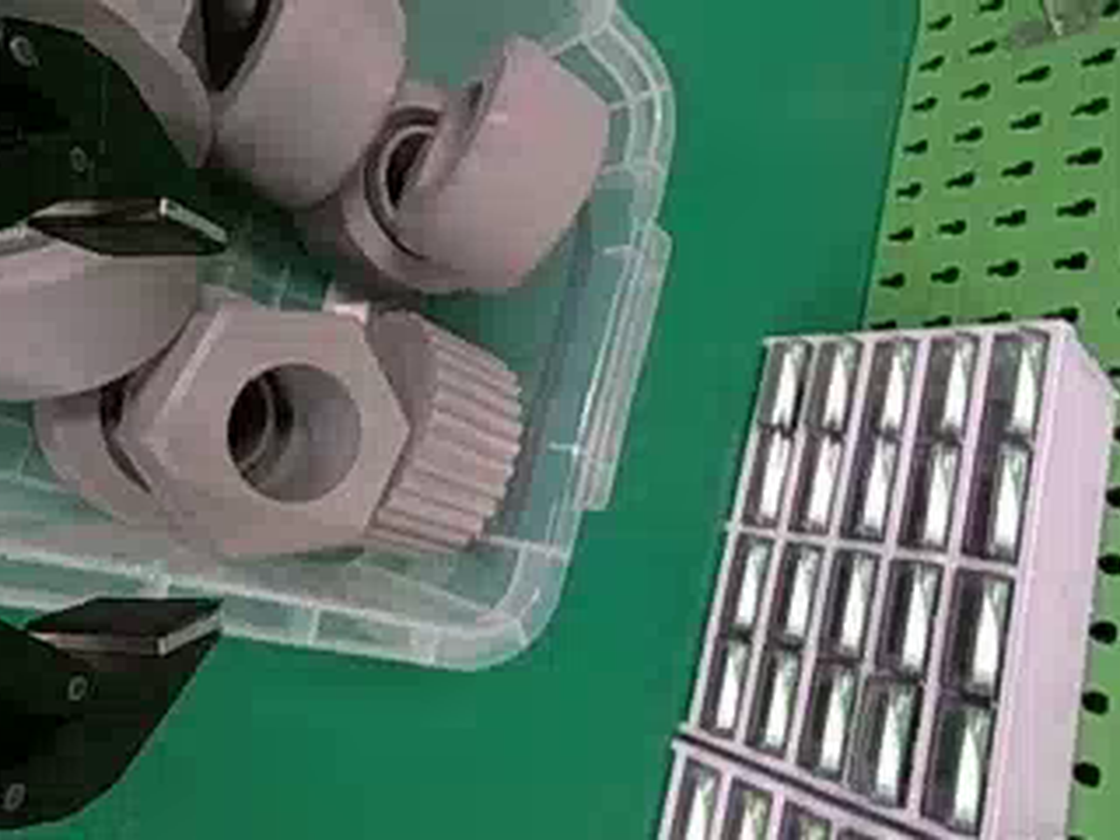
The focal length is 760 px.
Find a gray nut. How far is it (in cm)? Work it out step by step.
Position in the image: (260, 502)
Edges: (145, 380), (389, 478)
Size in the image = sqrt((389 - 145)^2 + (478 - 380)^2) = 263 px
Actual size: about 9.1 cm
Depth = focal length * actual size / size in the image = 760 * 9.1 / 263 = 26.3 cm
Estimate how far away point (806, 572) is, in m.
0.554
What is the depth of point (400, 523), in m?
0.313
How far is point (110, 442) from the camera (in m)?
0.273
